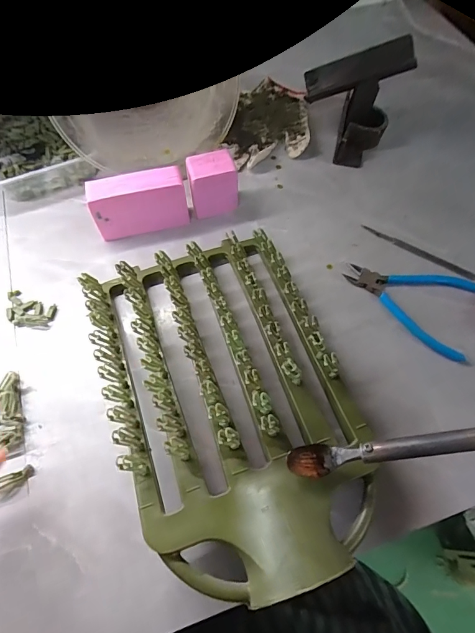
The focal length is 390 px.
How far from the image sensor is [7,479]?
1.148 ft

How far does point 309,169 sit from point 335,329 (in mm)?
256

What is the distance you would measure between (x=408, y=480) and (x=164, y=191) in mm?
382

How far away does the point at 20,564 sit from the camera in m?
0.32

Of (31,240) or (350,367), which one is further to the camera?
(31,240)

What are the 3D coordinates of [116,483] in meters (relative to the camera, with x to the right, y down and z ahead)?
(-0.110, 0.152, 0.355)

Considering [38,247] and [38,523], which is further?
[38,247]

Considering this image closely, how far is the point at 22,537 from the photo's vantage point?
33.2 cm

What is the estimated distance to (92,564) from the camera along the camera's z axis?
0.32 metres

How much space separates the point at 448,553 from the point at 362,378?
82.8 centimetres

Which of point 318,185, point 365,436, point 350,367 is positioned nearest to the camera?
point 365,436

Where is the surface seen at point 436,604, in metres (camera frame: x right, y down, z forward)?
(0.484, 0.699, 0.948)

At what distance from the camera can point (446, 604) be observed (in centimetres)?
93.8

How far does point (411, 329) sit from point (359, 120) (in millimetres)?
307

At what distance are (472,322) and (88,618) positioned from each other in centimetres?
46.2

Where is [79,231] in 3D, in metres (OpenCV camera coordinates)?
(-0.201, -0.108, 0.495)

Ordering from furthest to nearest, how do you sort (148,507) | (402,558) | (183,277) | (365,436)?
(402,558), (183,277), (365,436), (148,507)

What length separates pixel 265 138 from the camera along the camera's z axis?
563 mm

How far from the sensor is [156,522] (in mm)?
291

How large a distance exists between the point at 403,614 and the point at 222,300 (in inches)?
14.32

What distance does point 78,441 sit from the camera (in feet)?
1.20

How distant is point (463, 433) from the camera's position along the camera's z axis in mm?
263

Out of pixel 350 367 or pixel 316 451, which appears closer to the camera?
pixel 316 451
